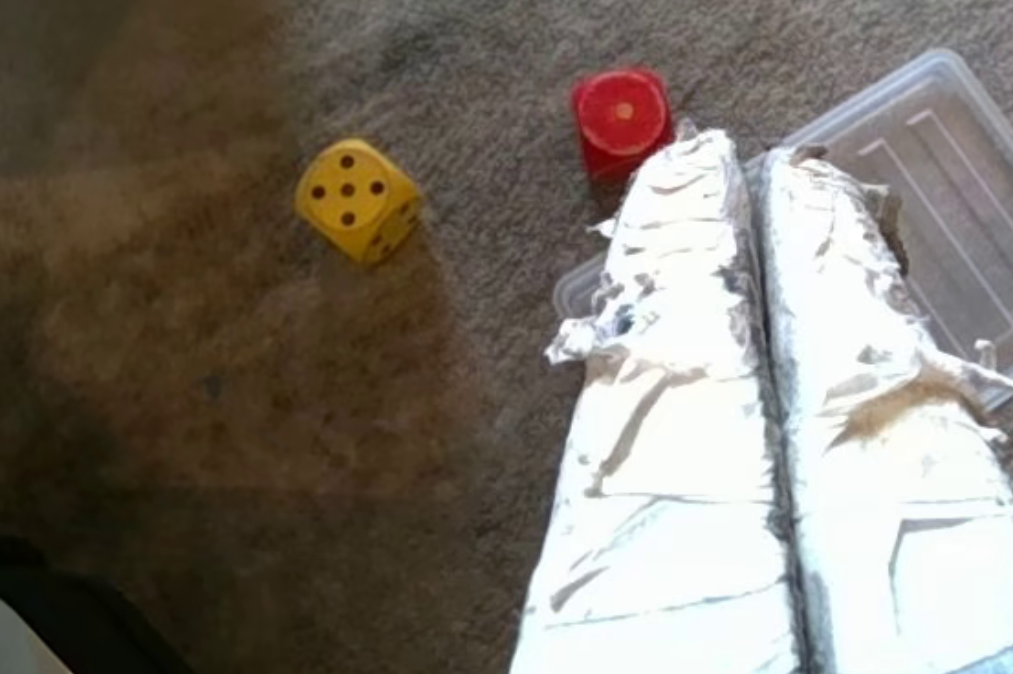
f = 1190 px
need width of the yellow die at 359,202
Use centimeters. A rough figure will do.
6 cm or so.
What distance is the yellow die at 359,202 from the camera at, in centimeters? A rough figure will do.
I'd estimate 61 cm.
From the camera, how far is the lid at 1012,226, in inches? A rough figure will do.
Approximately 26 in.
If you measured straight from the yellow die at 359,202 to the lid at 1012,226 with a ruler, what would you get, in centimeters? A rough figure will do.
About 35 cm apart.
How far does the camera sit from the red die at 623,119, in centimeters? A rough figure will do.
It's about 63 cm away.
